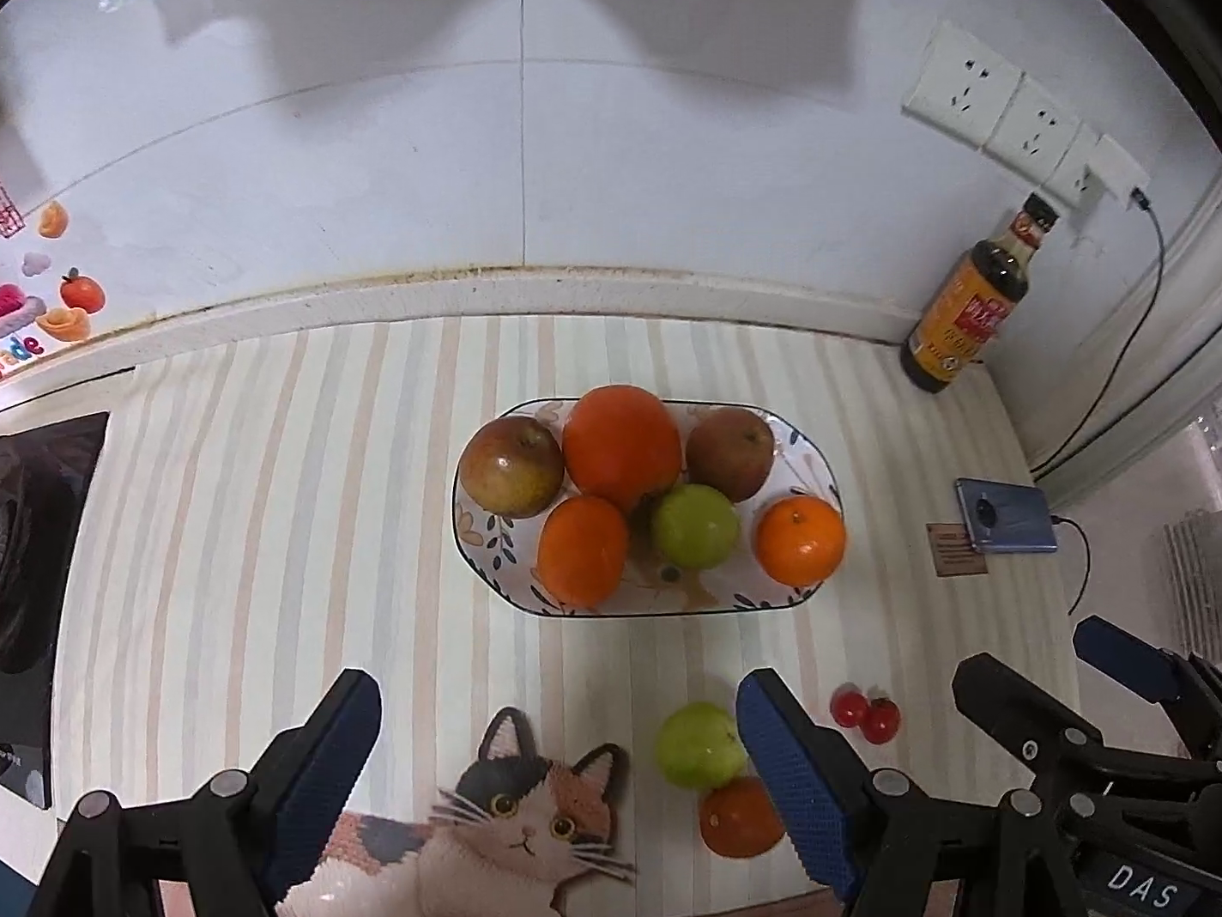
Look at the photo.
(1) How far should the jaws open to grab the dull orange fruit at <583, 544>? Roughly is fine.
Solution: 2 in
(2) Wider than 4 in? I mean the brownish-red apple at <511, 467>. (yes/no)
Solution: no
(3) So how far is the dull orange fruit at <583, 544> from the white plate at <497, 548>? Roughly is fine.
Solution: 3 in
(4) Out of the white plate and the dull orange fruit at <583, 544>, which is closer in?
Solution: the dull orange fruit
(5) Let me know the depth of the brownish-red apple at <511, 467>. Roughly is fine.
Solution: 12 in
